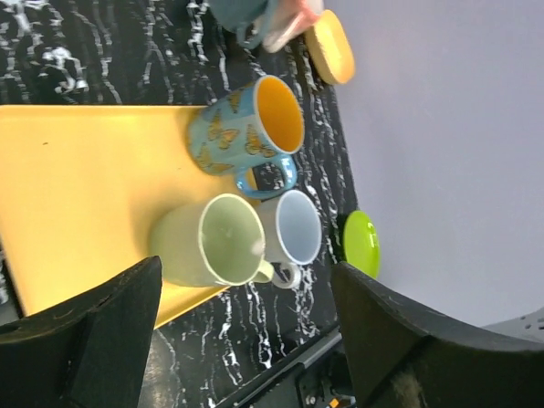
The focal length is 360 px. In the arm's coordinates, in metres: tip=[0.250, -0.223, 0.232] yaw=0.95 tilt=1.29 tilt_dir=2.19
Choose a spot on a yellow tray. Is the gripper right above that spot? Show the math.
Yellow tray: pixel (78, 180)
Where the gripper would land: (50, 291)
Offset right in the image: about 0.009 m
Offset up in the image: about 0.101 m
Image right, in the arm's axes = (cos(yaw), sin(yaw)) = (cos(0.95), sin(0.95)) = (0.582, 0.813)
Image up, in the arm's axes = (-sin(yaw), cos(yaw)) = (-0.813, 0.582)
Move = offset right * image right + offset up * image up = 0.009 * (0.582, 0.813) + 0.101 * (-0.813, 0.582) = (-0.077, 0.066) m
New position = tip + move = (0.250, -0.223) + (-0.077, 0.066) = (0.173, -0.157) m
Distance to move = sqrt((-0.077)^2 + 0.066^2) = 0.101 m
Lined up (within 0.02 m)? 0.101 >= 0.02, so no
